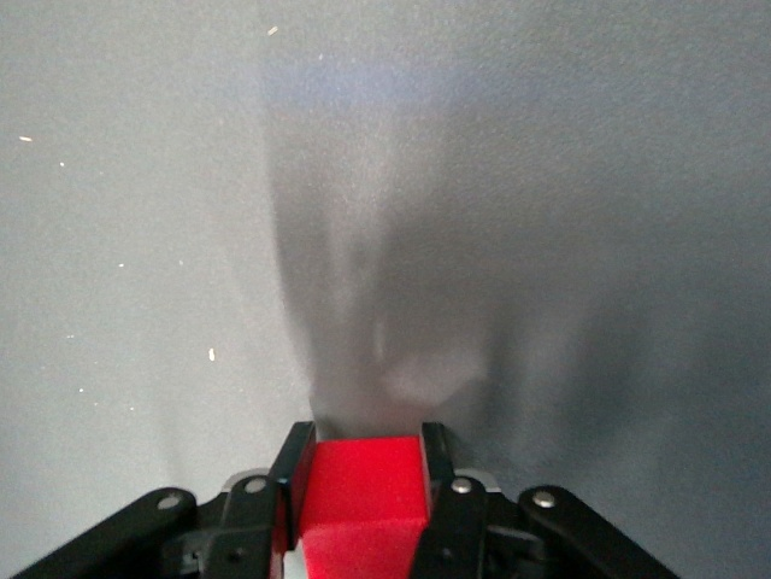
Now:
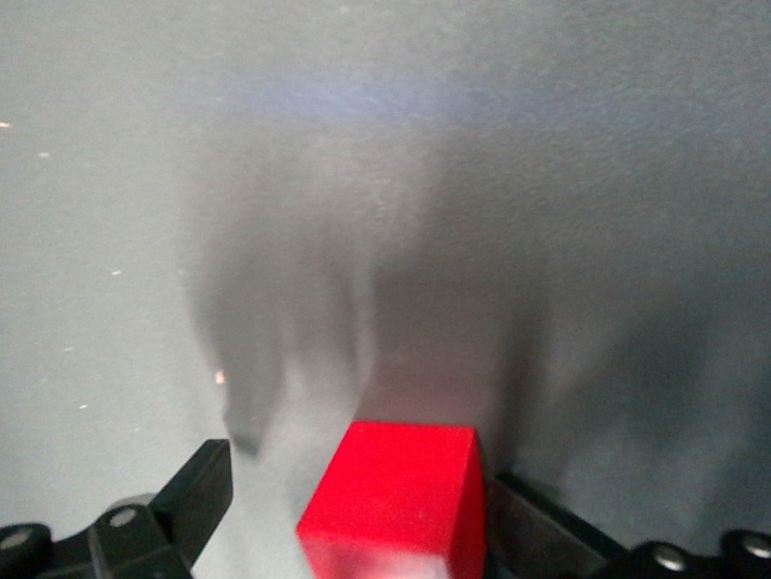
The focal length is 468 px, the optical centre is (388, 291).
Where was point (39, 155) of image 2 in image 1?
[56, 165]
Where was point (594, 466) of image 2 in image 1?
[522, 412]
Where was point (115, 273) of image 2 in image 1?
[119, 265]
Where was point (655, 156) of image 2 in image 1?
[549, 167]
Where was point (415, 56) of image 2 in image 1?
[373, 91]
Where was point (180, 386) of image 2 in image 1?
[174, 365]
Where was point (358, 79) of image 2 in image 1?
[330, 107]
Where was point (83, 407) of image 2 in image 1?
[81, 390]
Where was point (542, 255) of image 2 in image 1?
[473, 241]
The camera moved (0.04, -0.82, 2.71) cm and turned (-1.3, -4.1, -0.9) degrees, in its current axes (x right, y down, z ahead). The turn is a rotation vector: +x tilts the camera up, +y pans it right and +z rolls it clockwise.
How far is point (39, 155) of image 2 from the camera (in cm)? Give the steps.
In image 1: (56, 165)
Lens distortion: small
Corrected for the turn = (56, 165) rotated by (1.3, 4.1, 0.9) degrees = (104, 155)
Parallax in x = 104 − 39 = 65 px
Pixels from centre = 104 − 388 = -284 px
Depth = (focal length × move right − pixels from centre × move ahead) / parallax = (468 × 0.04 − (-284) × 2.71) / 65 = (18.72 − (-769.64)) / 65 = 788.36 / 65 = 12.1 cm
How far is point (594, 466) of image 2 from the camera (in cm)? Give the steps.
In image 1: (522, 412)
Lens distortion: small
Corrected for the turn = (522, 412) rotated by (1.3, 4.1, 0.9) degrees = (556, 406)
Parallax in y = 406 − 466 = -60 px
Pixels from centre = 406 − 291 = 115 px
Depth = (focal length × move down − pixels from centre × move ahead) / parallax = (468 × (-0.82) − 115 × 2.71) / (-60) = (-383.76 − 311.65) / (-60) = -695.41 / (-60) = 11.6 cm
